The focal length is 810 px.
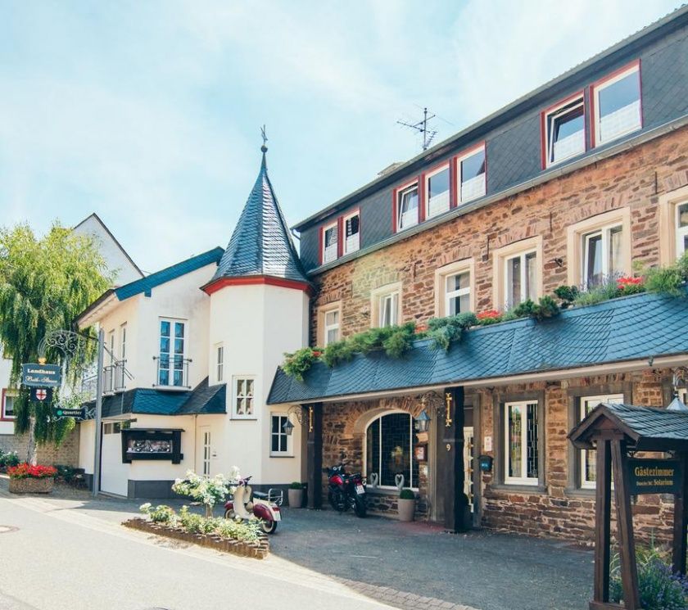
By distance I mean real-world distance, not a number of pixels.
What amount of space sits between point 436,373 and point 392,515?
5.14 m

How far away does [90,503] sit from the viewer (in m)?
19.8

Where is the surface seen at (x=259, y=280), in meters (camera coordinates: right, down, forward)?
(-2.21, -0.64, 21.20)

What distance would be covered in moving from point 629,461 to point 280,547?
21.7 feet

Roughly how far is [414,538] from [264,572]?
14.4ft

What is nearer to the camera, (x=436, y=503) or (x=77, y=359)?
(x=436, y=503)

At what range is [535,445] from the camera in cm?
1473

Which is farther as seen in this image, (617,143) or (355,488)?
(355,488)

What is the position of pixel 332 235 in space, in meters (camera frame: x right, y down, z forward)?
(-0.30, -1.87, 21.92)

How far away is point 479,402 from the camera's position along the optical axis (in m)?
15.9

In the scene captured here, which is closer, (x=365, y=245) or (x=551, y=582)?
(x=551, y=582)

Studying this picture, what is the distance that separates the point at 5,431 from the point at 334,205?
22.5 m

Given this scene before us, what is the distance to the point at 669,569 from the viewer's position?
27.1 ft

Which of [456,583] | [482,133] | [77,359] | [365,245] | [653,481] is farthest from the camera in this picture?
[77,359]

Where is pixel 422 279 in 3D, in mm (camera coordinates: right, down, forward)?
(1716, -557, 17859)

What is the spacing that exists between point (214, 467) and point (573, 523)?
35.0ft

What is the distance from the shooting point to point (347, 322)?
2048 cm

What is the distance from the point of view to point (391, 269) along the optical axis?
18.9 m

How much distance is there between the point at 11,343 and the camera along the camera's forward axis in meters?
25.0

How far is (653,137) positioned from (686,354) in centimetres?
424

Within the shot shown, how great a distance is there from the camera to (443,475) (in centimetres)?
1552

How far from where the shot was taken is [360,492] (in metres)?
18.1

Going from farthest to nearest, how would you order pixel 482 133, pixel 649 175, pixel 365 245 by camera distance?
pixel 365 245 → pixel 482 133 → pixel 649 175
